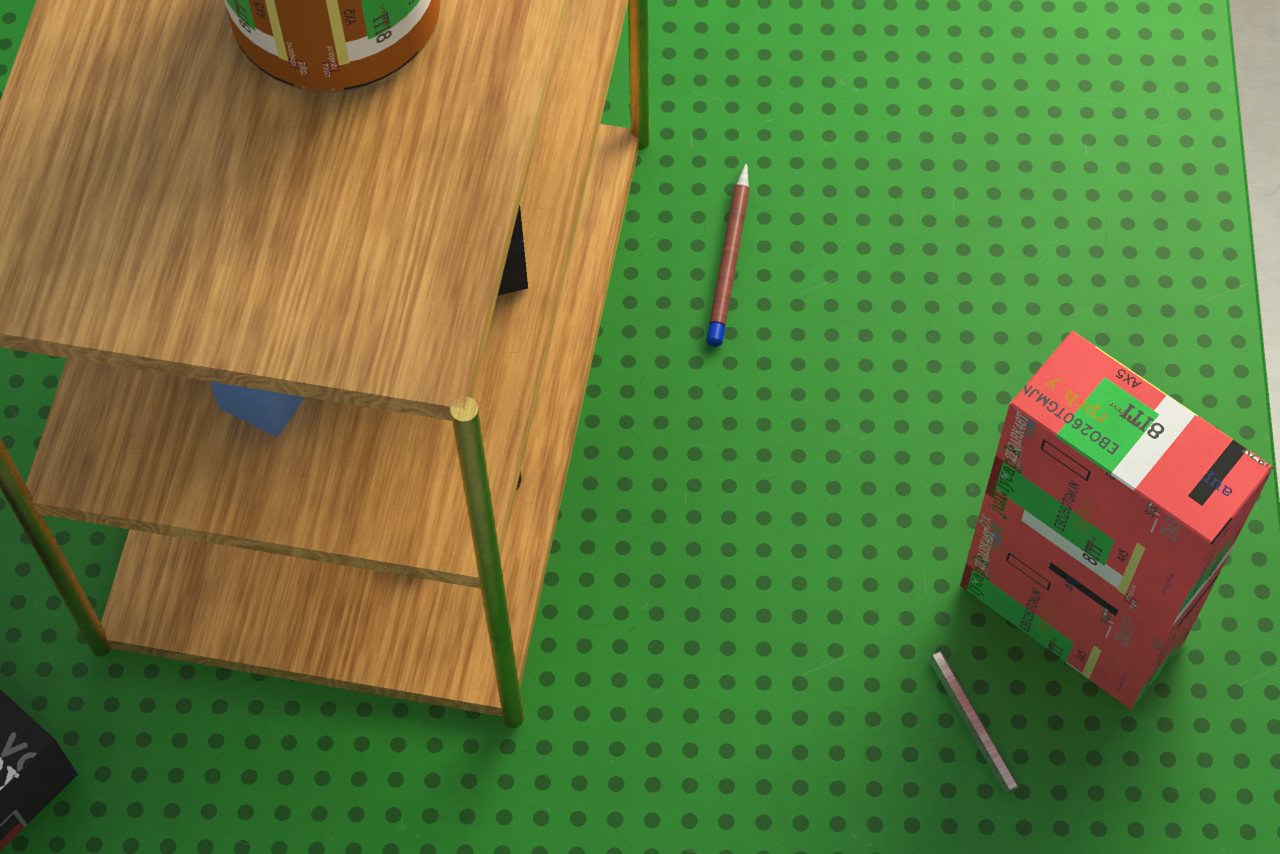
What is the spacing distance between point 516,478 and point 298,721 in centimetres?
18.4

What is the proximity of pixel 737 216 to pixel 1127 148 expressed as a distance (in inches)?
7.60

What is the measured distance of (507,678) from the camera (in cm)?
101.2

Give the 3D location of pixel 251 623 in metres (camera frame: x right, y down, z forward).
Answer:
(-0.168, 0.085, 1.077)

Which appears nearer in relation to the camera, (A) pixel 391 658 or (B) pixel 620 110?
(A) pixel 391 658

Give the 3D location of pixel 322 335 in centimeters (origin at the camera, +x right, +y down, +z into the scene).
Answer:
(-10.5, -3.0, 81.8)

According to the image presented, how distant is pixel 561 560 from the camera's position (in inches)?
43.32

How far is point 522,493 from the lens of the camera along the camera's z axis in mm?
1104

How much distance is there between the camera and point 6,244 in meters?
0.834

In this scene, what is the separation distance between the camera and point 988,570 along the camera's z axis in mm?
1060

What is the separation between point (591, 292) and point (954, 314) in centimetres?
16.9

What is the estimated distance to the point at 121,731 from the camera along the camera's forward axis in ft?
3.499

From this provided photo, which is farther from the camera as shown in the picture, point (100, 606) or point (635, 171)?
point (635, 171)

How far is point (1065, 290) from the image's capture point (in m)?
1.159

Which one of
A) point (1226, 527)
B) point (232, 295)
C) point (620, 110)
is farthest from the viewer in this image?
point (620, 110)

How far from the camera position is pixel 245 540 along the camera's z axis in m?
0.942

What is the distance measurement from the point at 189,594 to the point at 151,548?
29mm
